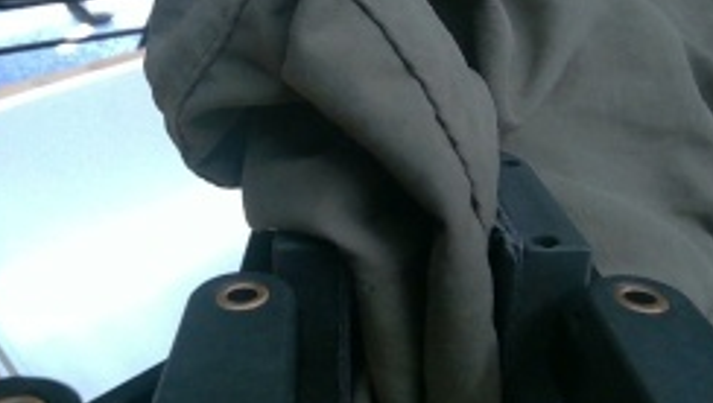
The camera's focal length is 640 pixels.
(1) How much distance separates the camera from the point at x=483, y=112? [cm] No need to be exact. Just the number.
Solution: 9
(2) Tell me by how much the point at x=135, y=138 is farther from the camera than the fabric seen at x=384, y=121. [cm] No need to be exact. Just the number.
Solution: 24
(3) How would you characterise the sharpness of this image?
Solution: The image is somewhat soft and lacks fine detail.
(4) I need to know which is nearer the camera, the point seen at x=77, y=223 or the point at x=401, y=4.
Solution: point at x=401, y=4
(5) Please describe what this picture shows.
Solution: A piece of folded fabric is gathered between the dark jaws of a gripper, with a bright, pale surface visible to the left.
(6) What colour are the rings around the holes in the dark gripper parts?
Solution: Copper or bronze
